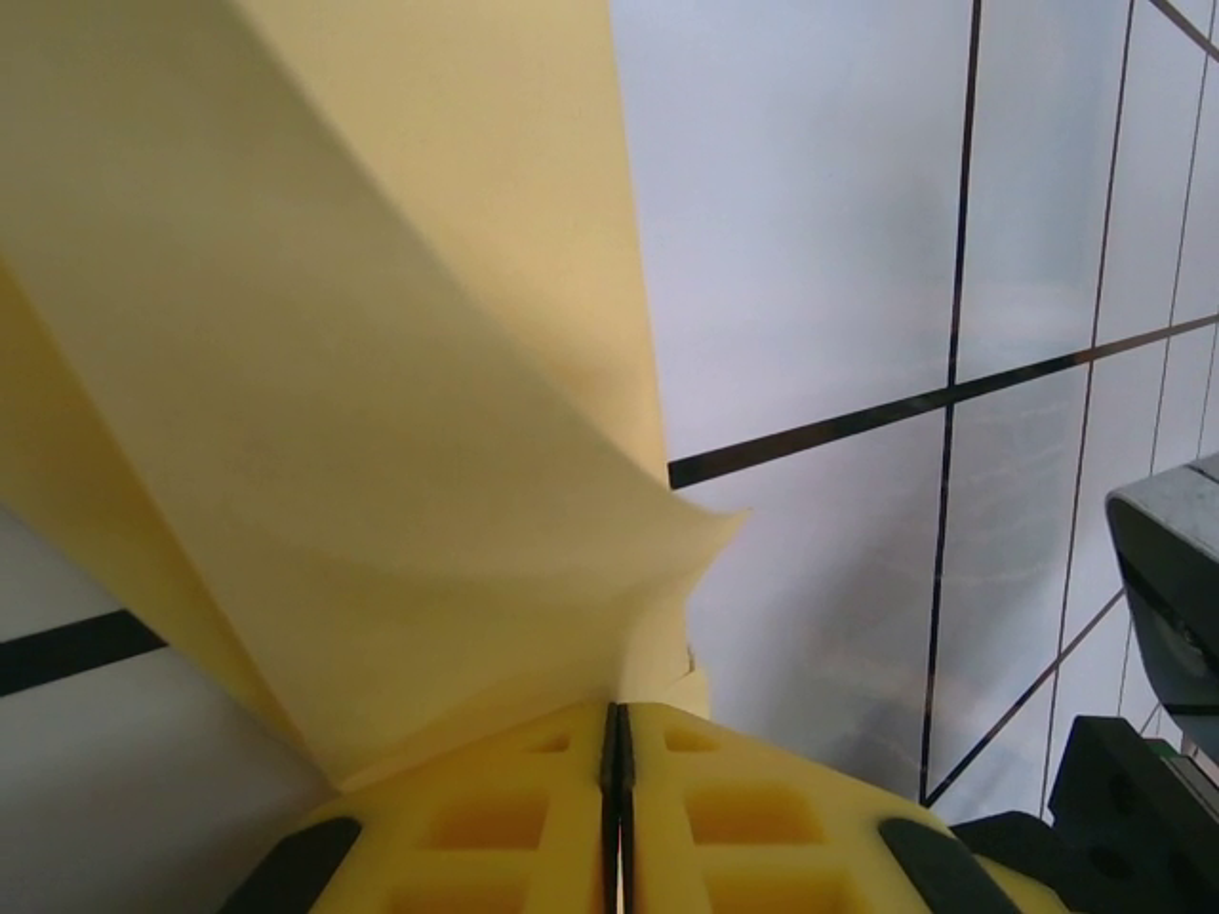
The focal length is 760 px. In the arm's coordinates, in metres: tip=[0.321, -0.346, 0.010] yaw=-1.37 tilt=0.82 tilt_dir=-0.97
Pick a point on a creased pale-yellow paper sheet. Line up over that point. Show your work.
Creased pale-yellow paper sheet: at (421, 553)
Where the gripper would land: (595, 724)
Offset right in the picture: about -0.026 m
Offset up in the picture: about 0.029 m
Picture right, in the arm's axes = (cos(yaw), sin(yaw)) = (cos(-1.37), sin(-1.37)) = (0.199, -0.980)
Picture up, in the arm's axes = (-sin(yaw), cos(yaw)) = (0.980, 0.199)
Move = offset right * picture right + offset up * picture up = -0.026 * (0.199, -0.980) + 0.029 * (0.980, 0.199) = (0.023, 0.031) m
New position = tip + move = (0.321, -0.346) + (0.023, 0.031) = (0.344, -0.315) m
Distance to move = sqrt(0.023^2 + 0.031^2) = 0.039 m
Lined up to begin with (within 0.02 m)? 0.039 >= 0.02, so no
